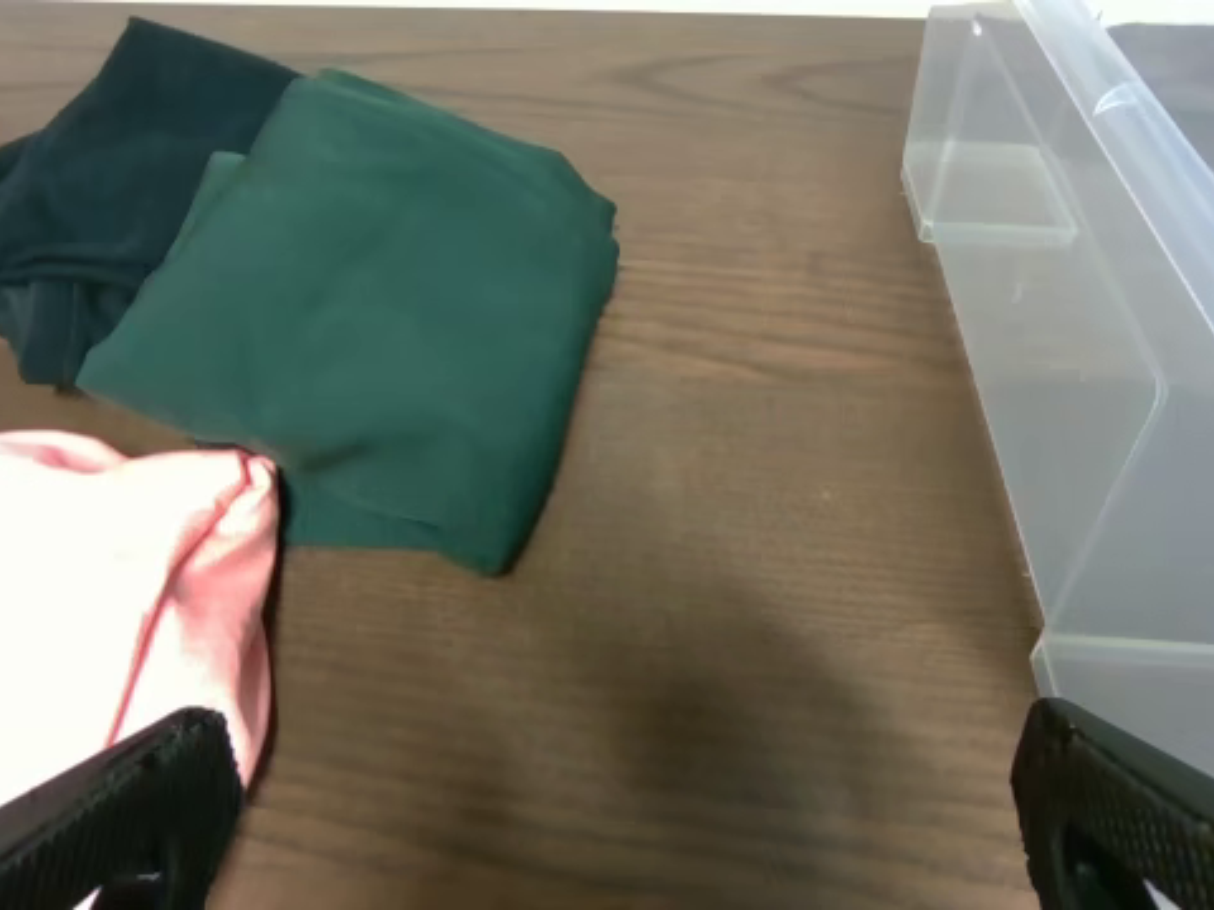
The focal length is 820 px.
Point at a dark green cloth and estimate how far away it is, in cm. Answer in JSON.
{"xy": [355, 332], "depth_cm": 23.8}
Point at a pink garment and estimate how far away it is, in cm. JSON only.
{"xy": [29, 572], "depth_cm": 20.0}
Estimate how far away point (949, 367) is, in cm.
31.4
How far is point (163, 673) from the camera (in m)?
0.194
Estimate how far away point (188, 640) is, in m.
0.203
